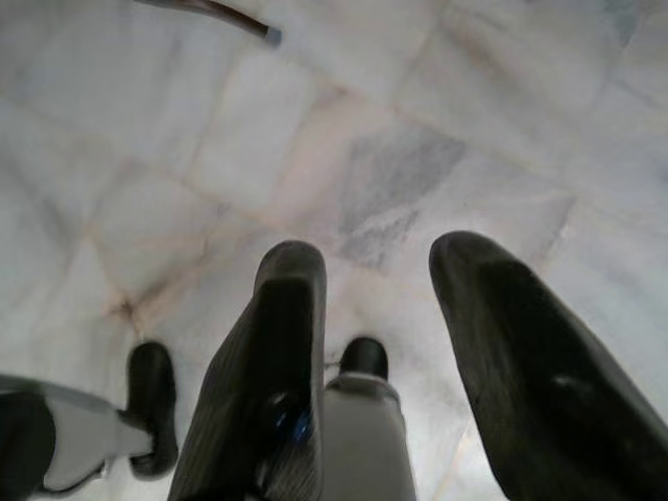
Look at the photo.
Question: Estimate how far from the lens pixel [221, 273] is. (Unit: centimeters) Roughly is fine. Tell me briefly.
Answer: Looks like 66 cm.

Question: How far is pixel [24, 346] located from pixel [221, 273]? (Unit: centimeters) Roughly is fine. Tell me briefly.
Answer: Best guess: 34 cm.

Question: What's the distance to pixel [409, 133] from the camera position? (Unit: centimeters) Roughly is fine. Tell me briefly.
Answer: Looks like 66 cm.

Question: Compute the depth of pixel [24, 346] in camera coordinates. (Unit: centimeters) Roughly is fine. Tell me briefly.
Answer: The camera is 68 cm from pixel [24, 346].

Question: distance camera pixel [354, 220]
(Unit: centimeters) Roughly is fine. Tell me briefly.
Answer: Pixel [354, 220] sits about 66 cm away.

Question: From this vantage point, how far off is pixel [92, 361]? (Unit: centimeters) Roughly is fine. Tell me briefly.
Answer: 67 cm or so.

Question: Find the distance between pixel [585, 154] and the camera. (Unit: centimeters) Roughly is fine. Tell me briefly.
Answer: Roughly 64 cm from the viewpoint.

